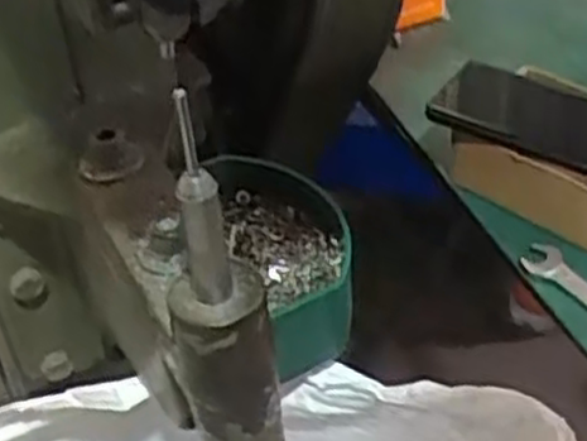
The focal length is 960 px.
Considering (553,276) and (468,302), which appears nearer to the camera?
(553,276)

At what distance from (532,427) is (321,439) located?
160 millimetres

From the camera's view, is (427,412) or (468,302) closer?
(427,412)

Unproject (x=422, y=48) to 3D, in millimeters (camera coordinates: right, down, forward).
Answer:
(108, -144, 799)

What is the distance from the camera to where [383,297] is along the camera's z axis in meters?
1.808

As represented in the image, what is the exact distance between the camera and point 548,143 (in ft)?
2.552

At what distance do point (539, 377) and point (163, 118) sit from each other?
1641 mm

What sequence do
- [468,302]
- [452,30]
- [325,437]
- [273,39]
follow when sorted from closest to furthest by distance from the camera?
[325,437] → [273,39] → [452,30] → [468,302]

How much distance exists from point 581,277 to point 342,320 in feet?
0.674

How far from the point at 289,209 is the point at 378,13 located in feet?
0.713

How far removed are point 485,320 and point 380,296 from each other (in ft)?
0.732

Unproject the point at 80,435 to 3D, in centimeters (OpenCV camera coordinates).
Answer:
(-12.7, 12.8, 58.6)

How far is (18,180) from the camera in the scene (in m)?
0.492

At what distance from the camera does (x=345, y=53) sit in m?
0.731

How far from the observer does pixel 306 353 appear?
0.531m

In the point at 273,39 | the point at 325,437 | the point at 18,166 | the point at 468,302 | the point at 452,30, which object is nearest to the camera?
the point at 18,166

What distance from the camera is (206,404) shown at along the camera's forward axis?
39.9 centimetres

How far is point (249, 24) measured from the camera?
2.461 feet

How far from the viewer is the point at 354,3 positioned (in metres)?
0.677

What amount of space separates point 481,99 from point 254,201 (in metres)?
0.267

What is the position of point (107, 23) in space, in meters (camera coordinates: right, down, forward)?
(-0.101, -0.108, 0.530)

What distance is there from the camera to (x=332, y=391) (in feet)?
1.766

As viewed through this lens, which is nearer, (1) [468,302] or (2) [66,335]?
(2) [66,335]
